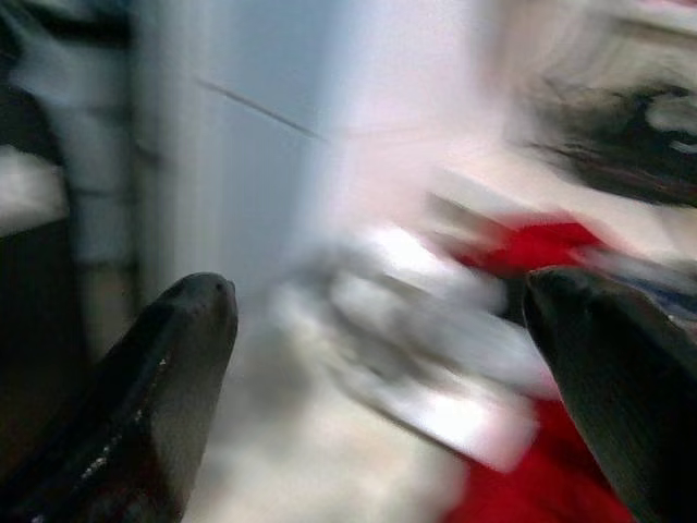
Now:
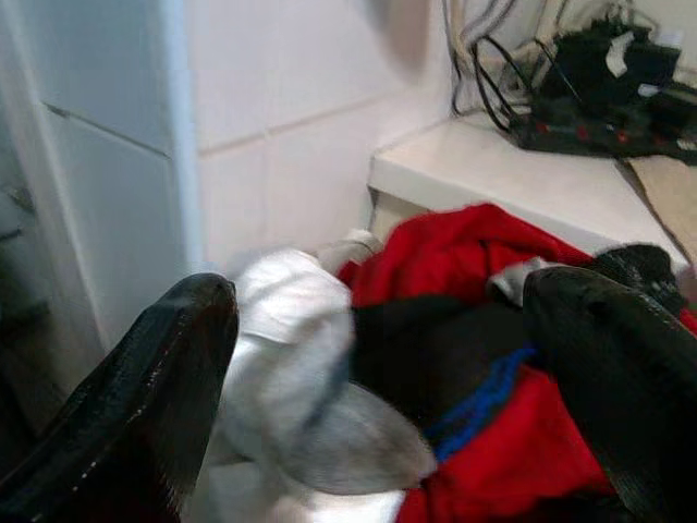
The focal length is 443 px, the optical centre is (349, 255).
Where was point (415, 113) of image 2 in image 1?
[479, 138]
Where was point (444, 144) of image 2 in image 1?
[499, 168]
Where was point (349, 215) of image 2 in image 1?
[412, 217]
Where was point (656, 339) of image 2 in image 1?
on the gripper
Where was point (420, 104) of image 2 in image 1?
[485, 130]
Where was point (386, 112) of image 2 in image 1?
[458, 133]
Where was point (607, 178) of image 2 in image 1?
[642, 217]
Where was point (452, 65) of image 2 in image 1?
[516, 100]
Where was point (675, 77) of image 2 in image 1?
out of view
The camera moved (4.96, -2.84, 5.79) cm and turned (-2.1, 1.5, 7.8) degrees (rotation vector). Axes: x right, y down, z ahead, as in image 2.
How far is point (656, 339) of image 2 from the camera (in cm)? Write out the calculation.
In image 1: it moves with the camera, so can't triangulate
Depth ≈ 6.6 cm
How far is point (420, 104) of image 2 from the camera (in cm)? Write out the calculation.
In image 1: (485, 130)
Lens distortion: small
Without the rotation = (485, 130) rotated by (2.1, -1.5, -7.8) degrees = (455, 97)
Shift in x = 455 - 420 = 35 px
Pixels from centre = 455 - 349 = 106 px
Depth = (focal length × move right - pixels from centre × move ahead) / shift = (443 × 4.96 - 106 × 5.79) / 35 = (2197.28 - 613.74) / 35 = 1583.54 / 35 = 45.2 cm
